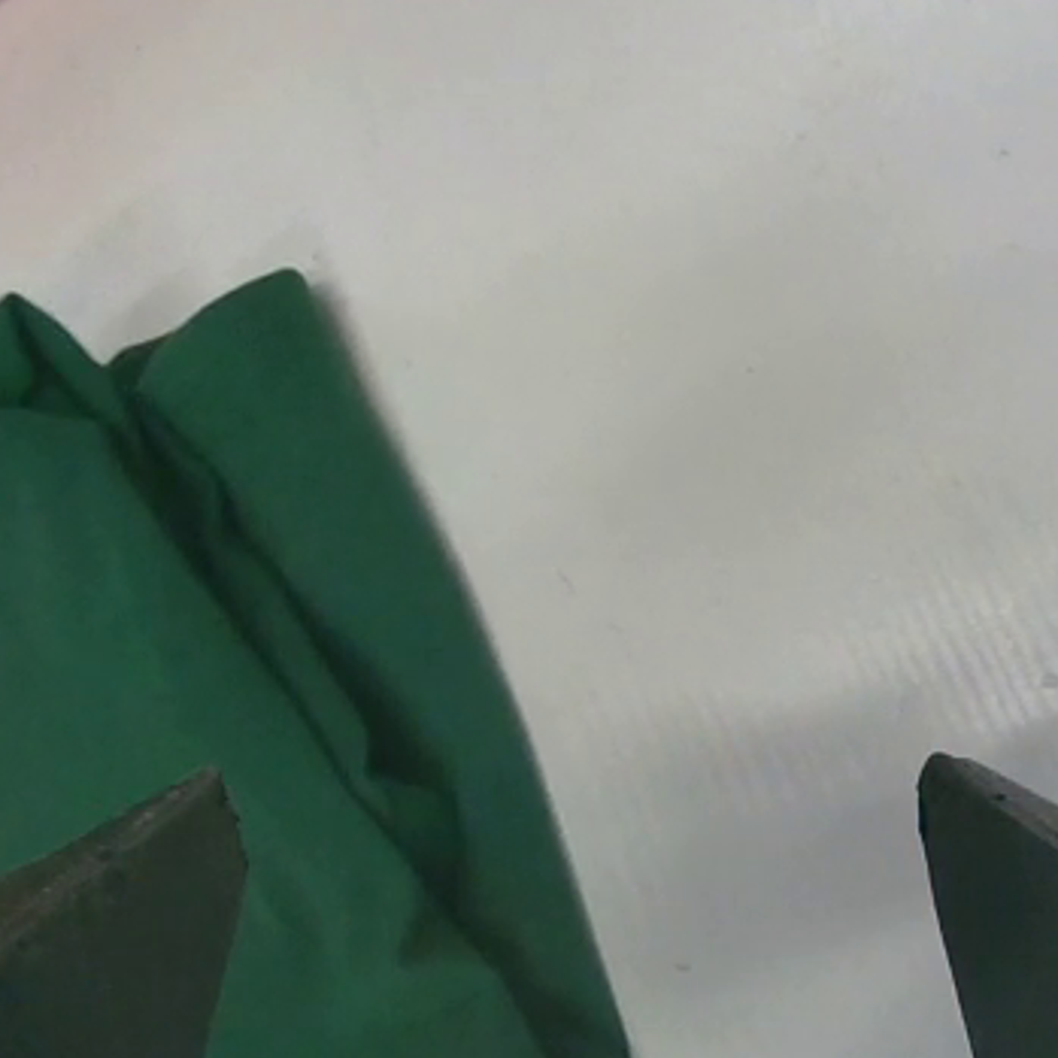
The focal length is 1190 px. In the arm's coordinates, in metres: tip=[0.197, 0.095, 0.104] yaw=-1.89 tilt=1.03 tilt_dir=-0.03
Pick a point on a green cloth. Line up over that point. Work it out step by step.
Green cloth: at (153, 565)
Going straight down, the gripper lands at: (790, 781)
Gap right in the image ≈ -0.135 m
Gap up in the image ≈ 0.048 m
Image right, in the arm's axes = (cos(yaw), sin(yaw)) = (cos(-1.89), sin(-1.89)) = (-0.314, -0.949)
Image up, in the arm's axes = (-sin(yaw), cos(yaw)) = (0.949, -0.314)
Move = gap right * image right + gap up * image up = -0.135 * (-0.314, -0.949) + 0.048 * (0.949, -0.314) = (0.088, 0.113) m
New position = tip + move = (0.197, 0.095) + (0.088, 0.113) = (0.285, 0.208) m
Distance to move = sqrt(0.088^2 + 0.113^2) = 0.143 m
Lined up already (within 0.02 m)? 0.143 >= 0.02, so no
